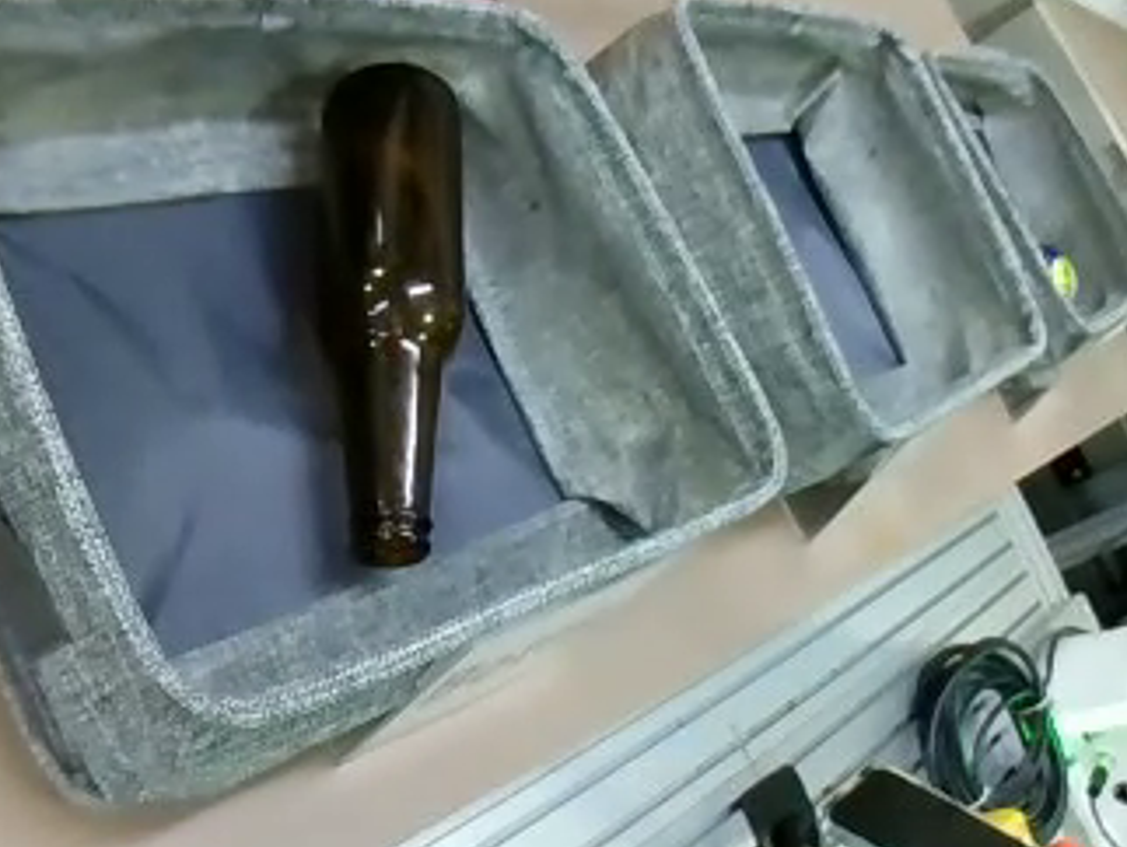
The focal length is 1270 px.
The brown bottle @ (386,309) would end up on which side, right or left, if the picture were turned through 360°?
Answer: Left
One statement says the Bottle basket @ (12,414) is right of the image centre; another says it is left. Which should be accepted, the second or the first?
Answer: The second
If the image were mistakenly rotated a full 360 degrees, which side of centre would the brown bottle @ (386,309) land on, right or left?
Answer: Left
